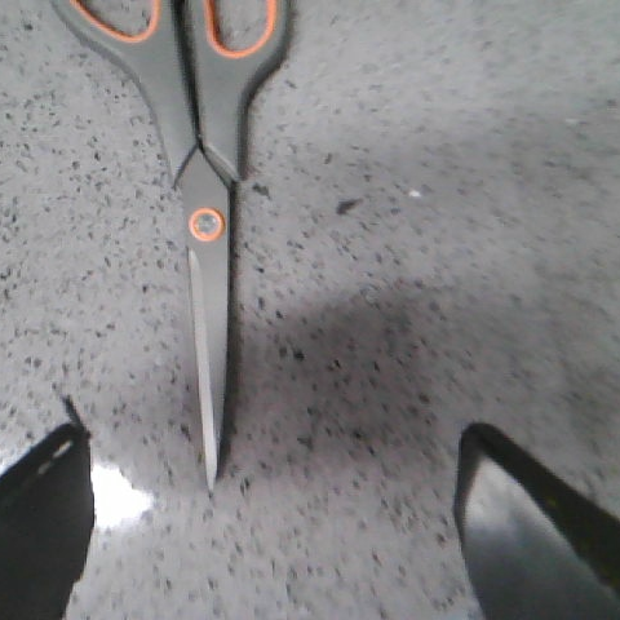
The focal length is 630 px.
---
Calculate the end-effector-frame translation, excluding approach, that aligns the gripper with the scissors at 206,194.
2.4 centimetres left / 2.9 centimetres up
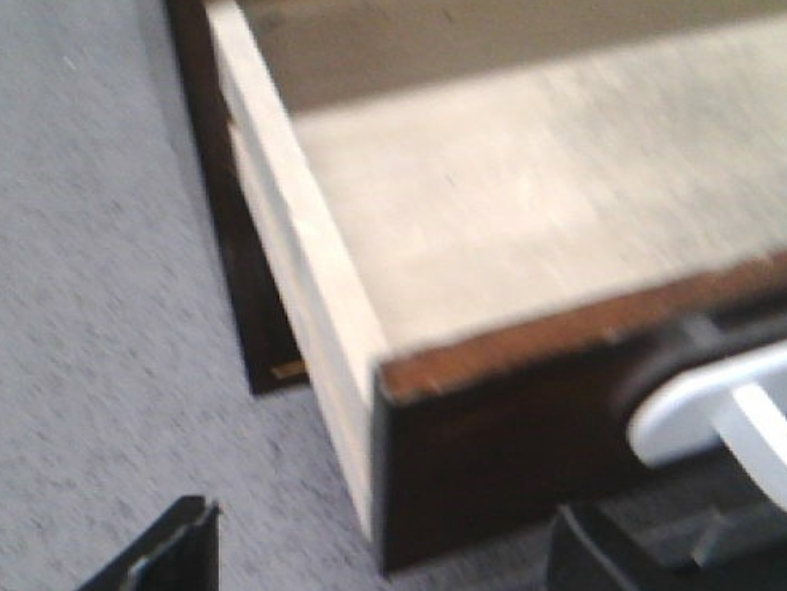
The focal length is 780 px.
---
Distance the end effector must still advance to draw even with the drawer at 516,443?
4.5 centimetres
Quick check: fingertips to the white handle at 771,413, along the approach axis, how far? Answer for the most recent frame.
5.2 centimetres
